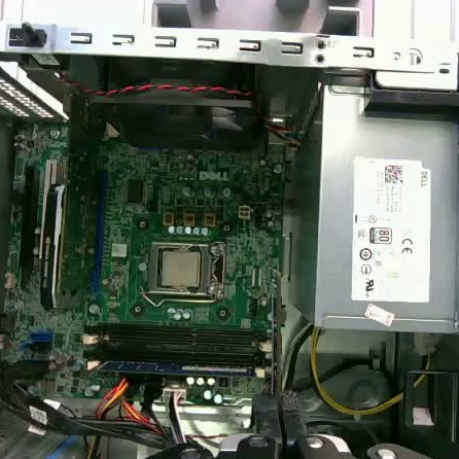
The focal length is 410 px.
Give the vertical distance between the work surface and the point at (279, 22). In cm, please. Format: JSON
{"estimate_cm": 0.0}

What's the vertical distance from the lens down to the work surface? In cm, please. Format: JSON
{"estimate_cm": 37.0}

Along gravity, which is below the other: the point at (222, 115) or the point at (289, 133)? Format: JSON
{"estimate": "point at (289, 133)"}

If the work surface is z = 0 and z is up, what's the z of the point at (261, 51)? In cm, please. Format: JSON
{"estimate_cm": 16.7}

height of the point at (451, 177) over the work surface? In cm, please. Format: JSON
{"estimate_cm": 15.3}

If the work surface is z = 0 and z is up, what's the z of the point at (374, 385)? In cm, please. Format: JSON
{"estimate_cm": 0.0}

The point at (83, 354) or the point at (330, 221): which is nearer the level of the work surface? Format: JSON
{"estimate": "point at (83, 354)"}

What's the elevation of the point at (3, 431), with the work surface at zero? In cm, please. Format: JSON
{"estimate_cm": 2.8}

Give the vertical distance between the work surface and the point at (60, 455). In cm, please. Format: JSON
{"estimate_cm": 6.2}

